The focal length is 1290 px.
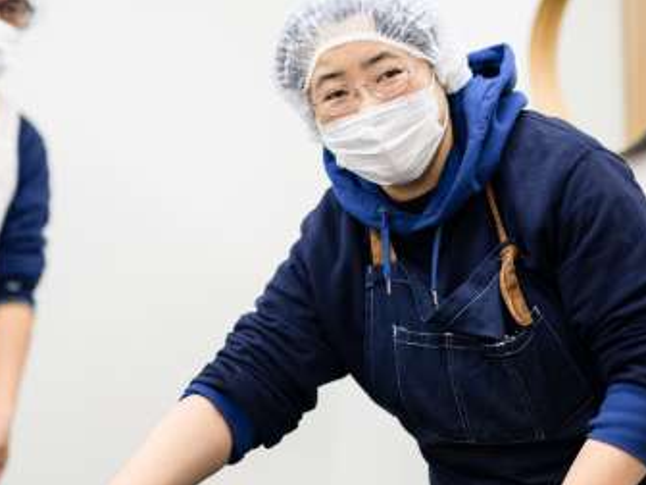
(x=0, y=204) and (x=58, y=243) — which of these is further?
(x=58, y=243)

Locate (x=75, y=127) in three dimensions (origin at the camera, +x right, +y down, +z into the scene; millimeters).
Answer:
(-555, -258, 2878)

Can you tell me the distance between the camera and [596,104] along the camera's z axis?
237 centimetres

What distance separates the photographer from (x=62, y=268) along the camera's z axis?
287cm

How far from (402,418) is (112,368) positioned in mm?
1545

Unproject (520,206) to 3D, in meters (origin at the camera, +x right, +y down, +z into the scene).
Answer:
(0.20, -0.04, 1.33)

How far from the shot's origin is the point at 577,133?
1.36 meters

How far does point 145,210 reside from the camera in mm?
2965

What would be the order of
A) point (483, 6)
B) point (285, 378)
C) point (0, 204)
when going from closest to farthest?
point (285, 378) → point (0, 204) → point (483, 6)

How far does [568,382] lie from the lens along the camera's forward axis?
1.35 meters

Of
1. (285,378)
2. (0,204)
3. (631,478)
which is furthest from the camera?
(0,204)

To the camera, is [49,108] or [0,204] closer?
[0,204]

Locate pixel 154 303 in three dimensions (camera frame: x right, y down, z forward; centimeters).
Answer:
(-39, 14, 297)

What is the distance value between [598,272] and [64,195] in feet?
5.93

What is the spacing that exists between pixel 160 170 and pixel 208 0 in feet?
1.39

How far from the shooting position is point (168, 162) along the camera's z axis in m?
3.00

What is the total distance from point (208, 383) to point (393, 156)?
1.09 feet

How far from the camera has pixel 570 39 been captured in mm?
2452

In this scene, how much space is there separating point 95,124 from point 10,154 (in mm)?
702

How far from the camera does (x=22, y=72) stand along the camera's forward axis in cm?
282

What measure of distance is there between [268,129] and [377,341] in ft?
5.78

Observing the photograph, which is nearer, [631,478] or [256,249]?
[631,478]

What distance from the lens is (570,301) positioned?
130 centimetres
